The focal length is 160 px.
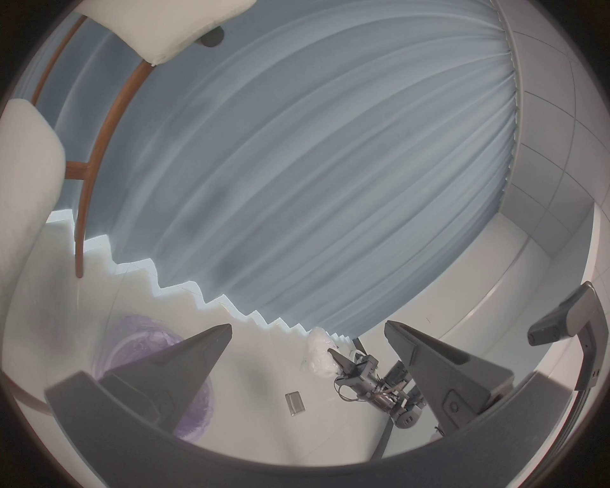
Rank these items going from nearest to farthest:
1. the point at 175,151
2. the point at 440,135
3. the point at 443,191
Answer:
1. the point at 175,151
2. the point at 440,135
3. the point at 443,191

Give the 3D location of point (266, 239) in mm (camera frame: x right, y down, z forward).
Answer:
(-138, -20, 568)

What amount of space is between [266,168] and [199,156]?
173 mm

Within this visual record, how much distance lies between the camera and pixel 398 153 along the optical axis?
1.534ft

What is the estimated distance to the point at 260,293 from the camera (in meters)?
0.738

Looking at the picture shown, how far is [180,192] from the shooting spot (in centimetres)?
38.6

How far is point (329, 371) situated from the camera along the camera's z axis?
300 millimetres

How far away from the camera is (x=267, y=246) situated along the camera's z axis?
1.851 feet

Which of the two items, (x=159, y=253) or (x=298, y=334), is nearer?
(x=159, y=253)

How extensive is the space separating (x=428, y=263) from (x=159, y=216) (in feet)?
5.549

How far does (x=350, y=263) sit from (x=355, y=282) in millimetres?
194

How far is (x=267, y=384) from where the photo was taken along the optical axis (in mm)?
610

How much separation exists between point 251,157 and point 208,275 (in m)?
0.496

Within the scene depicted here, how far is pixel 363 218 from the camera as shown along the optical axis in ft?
2.071

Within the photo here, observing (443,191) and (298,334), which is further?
(298,334)

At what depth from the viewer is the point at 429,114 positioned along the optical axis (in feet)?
1.403

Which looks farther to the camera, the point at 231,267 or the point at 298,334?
the point at 298,334

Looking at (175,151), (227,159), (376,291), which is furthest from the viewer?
(376,291)

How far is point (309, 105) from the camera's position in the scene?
0.363 m

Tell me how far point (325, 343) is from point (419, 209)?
2.457 ft

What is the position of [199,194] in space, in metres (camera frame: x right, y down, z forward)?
(-0.314, -0.150, 0.423)

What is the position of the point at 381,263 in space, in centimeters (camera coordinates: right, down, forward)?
(42.9, 10.2, 88.3)

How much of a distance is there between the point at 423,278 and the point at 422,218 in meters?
0.913
